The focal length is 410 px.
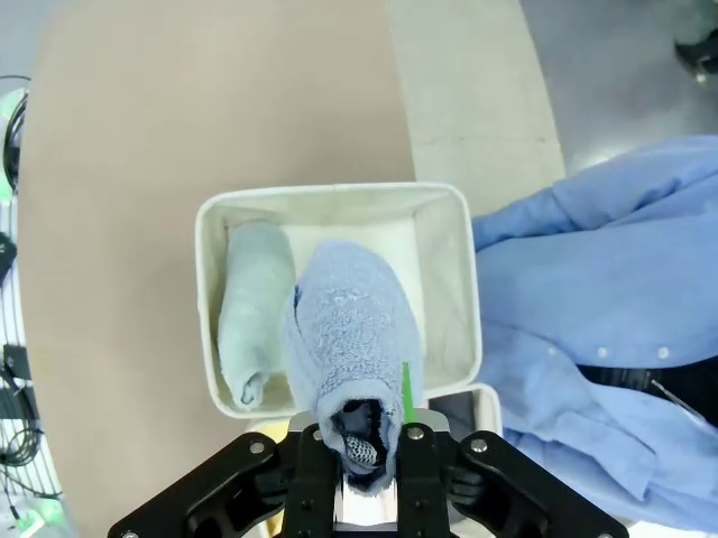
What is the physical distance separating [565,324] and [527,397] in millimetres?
120

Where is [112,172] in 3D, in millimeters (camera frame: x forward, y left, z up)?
(478, 341, 146)

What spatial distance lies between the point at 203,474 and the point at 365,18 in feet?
2.16

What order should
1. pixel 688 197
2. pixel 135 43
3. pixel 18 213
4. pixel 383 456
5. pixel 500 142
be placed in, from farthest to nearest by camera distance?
pixel 500 142, pixel 135 43, pixel 18 213, pixel 688 197, pixel 383 456

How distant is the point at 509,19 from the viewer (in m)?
1.62

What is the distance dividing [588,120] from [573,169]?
325 millimetres

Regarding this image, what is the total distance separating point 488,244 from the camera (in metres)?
0.71

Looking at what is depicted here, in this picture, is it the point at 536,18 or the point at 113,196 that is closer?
the point at 113,196

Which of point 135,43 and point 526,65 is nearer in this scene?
point 135,43

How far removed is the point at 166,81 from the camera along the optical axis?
495mm

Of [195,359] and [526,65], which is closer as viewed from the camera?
[195,359]

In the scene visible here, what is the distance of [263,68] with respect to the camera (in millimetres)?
524

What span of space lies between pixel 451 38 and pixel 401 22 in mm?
234

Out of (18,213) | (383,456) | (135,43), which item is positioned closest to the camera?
(383,456)

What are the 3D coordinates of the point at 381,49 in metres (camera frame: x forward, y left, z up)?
(0.560, -0.034, 0.351)

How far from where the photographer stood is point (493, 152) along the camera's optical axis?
1552 mm

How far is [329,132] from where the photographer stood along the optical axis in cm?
54.0

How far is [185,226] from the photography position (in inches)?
19.64

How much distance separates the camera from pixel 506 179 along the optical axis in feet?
5.12

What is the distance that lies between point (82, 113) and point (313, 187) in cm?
40.3

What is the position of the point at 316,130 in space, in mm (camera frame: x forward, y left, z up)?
(537, 59, 203)

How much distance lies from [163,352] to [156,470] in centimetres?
17.4

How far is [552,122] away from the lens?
1635mm
